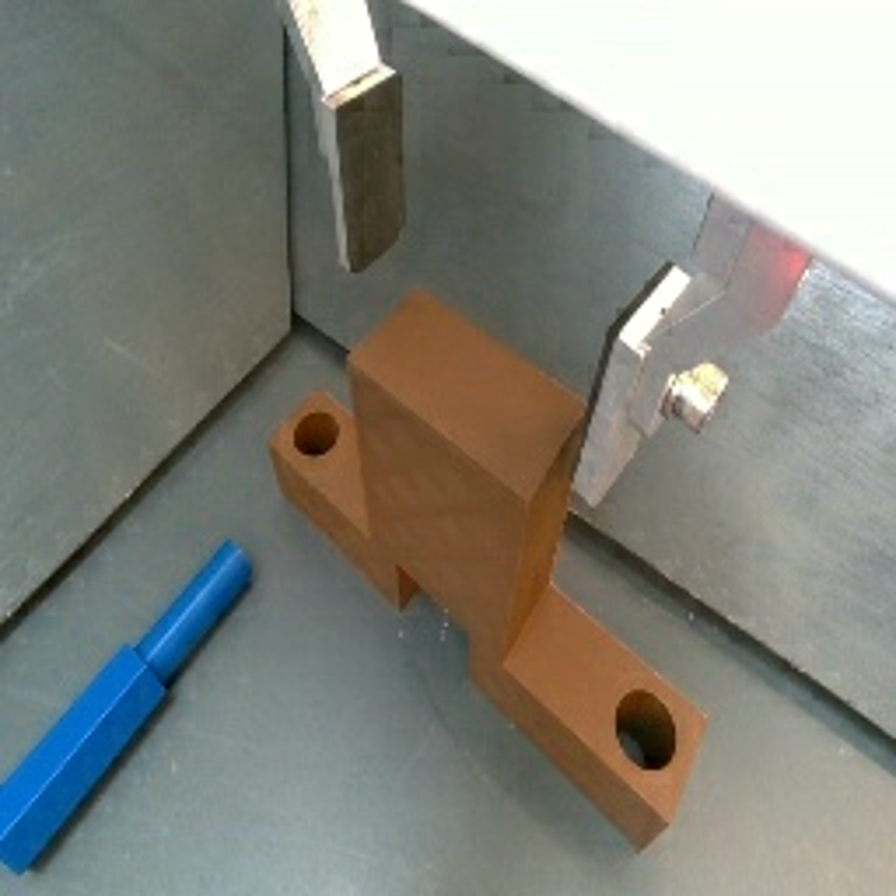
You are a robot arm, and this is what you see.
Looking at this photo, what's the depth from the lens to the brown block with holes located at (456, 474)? Somewhere near 145mm.
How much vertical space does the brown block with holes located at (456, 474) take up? Its top is 101mm up.
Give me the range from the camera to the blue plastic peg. The blue plastic peg sits about 186mm away.
